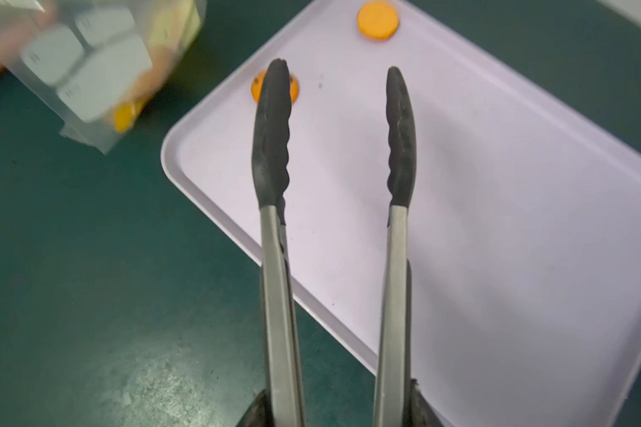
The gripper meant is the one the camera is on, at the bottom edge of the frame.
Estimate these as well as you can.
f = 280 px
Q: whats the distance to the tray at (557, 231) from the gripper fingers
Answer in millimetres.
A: 245
